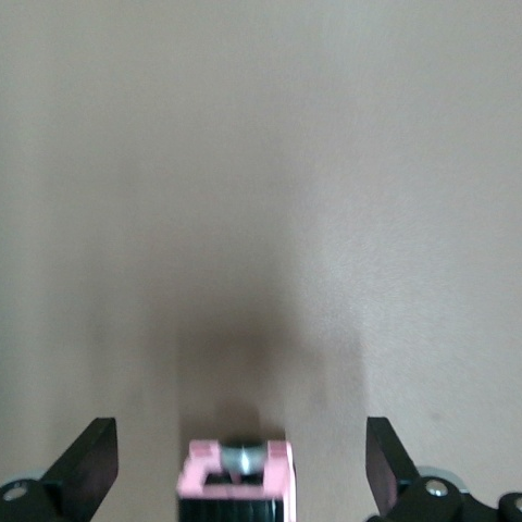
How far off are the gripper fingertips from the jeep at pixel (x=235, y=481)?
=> 0.027 m
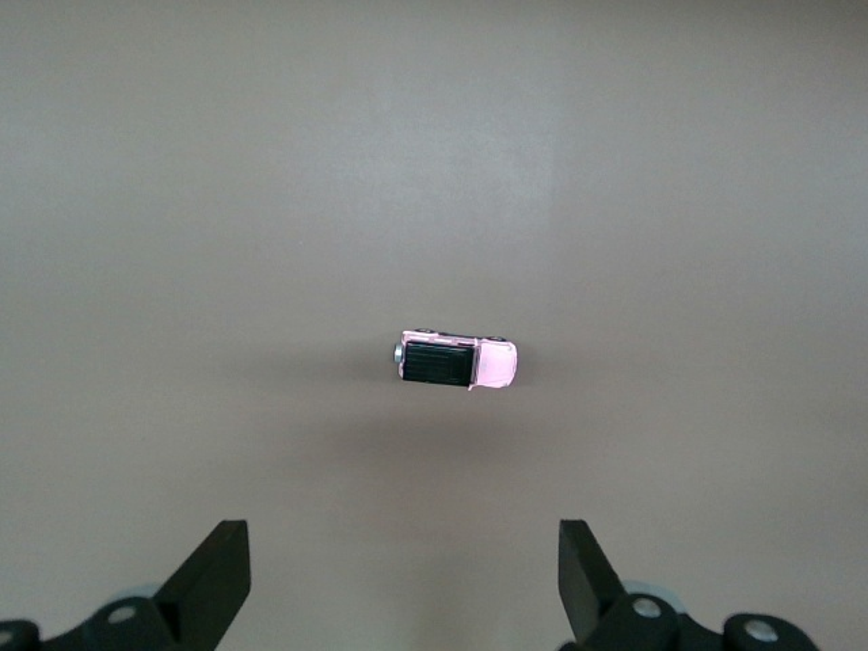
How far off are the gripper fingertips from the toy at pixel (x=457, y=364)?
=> 0.379 m
